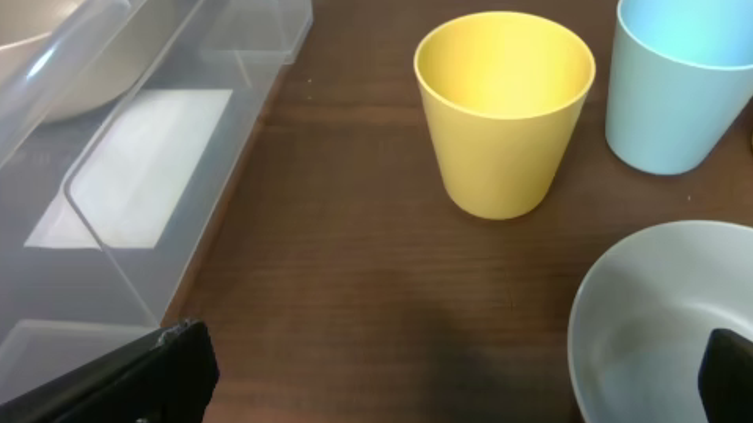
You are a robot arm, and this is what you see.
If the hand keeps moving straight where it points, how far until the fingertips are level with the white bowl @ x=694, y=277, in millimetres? Approx. 109mm.
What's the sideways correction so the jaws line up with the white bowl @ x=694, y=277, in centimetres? Right: 10.4cm.
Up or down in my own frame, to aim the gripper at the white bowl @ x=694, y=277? Down.
